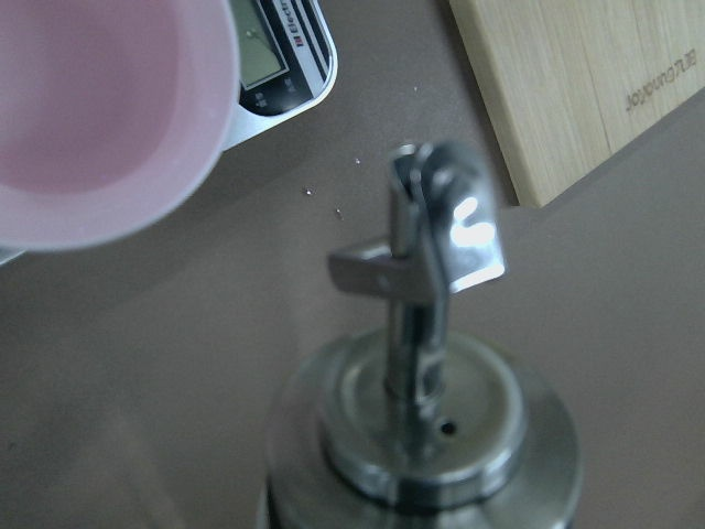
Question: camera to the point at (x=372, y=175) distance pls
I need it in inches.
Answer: 10.5 in

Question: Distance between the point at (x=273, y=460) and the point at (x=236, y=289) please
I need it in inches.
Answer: 5.0 in

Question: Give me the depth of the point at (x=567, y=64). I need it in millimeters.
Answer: 286 mm

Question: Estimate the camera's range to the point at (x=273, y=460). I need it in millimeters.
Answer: 132 mm

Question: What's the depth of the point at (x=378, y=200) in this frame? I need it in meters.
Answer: 0.271 m

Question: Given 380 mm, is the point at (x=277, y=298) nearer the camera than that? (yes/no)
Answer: Yes

